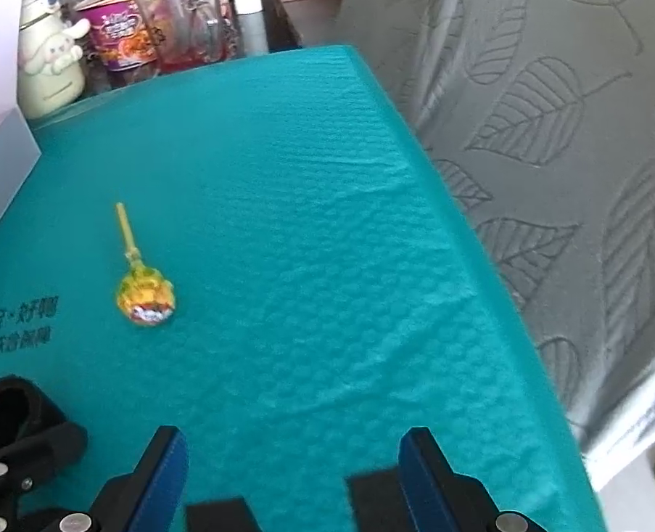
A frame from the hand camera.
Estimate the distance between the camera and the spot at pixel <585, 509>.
116 mm
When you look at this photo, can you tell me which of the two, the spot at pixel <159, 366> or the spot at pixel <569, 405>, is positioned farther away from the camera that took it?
the spot at pixel <569, 405>
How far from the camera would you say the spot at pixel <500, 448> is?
139 mm
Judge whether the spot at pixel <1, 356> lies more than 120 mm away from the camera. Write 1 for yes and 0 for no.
1
